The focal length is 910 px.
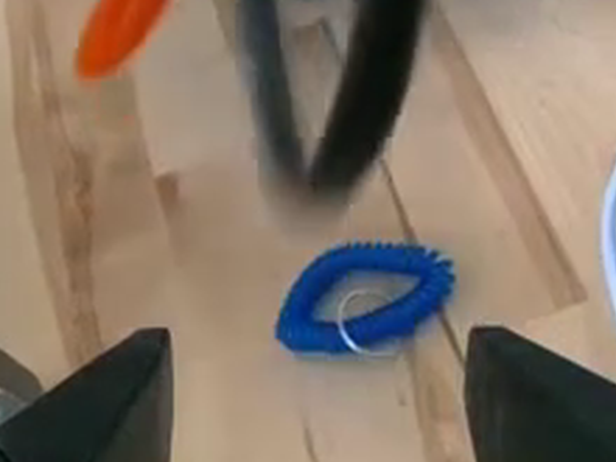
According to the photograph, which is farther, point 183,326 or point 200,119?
point 200,119

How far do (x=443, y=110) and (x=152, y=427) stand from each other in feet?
0.878

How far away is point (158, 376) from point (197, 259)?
0.252 m

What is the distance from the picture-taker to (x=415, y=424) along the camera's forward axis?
11.41 inches

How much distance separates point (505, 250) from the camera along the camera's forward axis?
1.012 ft

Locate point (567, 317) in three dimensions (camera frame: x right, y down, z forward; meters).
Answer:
(0.081, 0.027, 0.293)

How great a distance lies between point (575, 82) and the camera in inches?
13.02

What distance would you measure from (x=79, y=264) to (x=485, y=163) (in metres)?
0.160

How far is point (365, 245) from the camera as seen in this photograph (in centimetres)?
31.6

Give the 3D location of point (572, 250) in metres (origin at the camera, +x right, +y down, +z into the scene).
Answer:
(0.085, 0.006, 0.302)

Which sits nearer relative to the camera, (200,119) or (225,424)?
(225,424)

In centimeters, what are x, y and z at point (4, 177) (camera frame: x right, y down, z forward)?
(-13.3, -2.3, 38.7)

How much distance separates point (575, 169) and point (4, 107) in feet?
0.820

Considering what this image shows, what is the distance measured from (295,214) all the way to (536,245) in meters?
0.087

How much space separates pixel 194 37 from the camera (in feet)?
1.290

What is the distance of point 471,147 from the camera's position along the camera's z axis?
33.0 centimetres

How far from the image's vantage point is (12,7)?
0.436 meters

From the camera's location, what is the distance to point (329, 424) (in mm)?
297

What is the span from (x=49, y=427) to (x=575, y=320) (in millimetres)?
240

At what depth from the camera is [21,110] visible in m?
0.402
